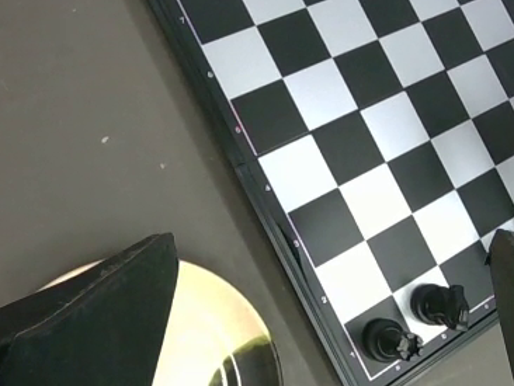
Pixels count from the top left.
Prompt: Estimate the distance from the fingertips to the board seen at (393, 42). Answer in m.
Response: 0.237 m

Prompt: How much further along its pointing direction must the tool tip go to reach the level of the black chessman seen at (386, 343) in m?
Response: 0.044 m

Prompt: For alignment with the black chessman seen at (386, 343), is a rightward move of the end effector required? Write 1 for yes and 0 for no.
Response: 1

